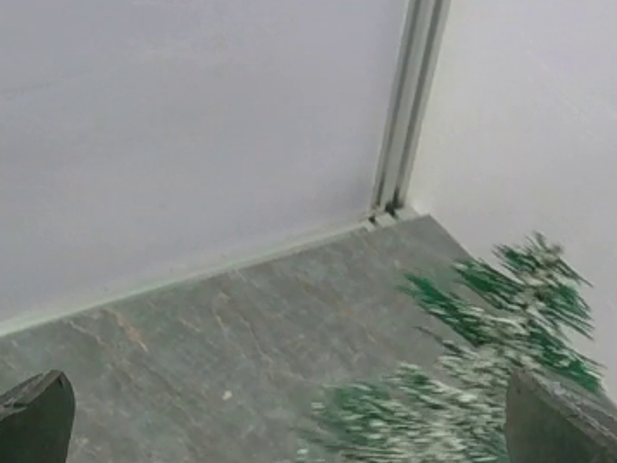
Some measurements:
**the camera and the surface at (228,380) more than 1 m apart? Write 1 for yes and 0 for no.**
0

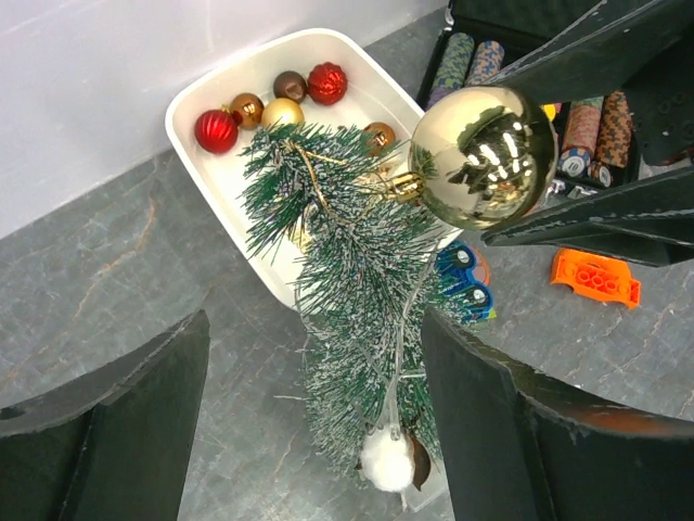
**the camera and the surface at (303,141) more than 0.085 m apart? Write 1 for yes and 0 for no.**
1

